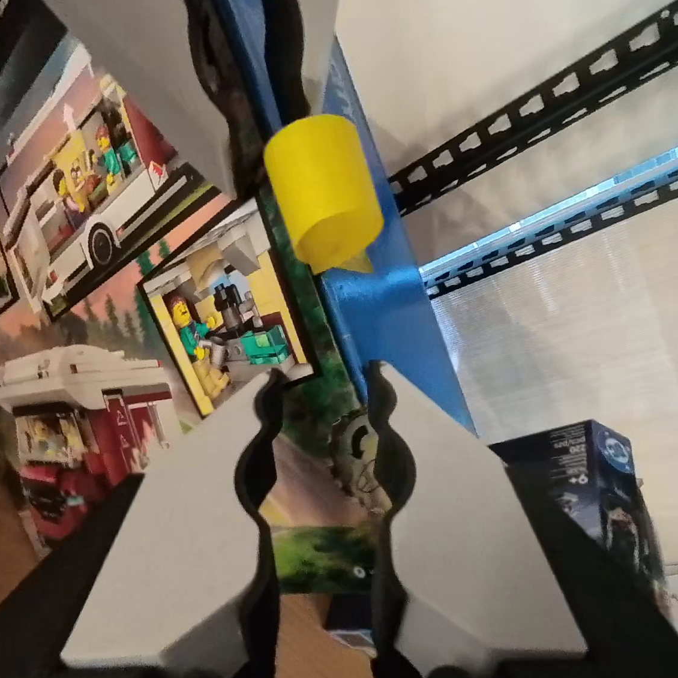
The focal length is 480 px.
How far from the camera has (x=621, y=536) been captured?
0.347m

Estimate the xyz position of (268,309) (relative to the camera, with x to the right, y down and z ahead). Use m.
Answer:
(-0.023, -0.008, 0.156)

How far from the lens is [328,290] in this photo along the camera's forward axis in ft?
0.485

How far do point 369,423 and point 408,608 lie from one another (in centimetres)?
8.3

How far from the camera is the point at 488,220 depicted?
0.577 m

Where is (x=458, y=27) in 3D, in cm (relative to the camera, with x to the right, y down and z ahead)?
(10.6, -27.0, 48.5)

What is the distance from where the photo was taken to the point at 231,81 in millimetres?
153

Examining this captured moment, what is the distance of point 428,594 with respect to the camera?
66mm

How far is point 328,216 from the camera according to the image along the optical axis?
12.1 cm

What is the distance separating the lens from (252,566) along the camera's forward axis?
7.0 cm

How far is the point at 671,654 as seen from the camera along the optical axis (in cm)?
5.8

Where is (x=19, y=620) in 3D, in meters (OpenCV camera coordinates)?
(-0.045, 0.039, 0.061)

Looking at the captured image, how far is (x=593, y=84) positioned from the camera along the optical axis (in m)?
0.463

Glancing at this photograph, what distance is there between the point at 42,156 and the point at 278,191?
0.134 m
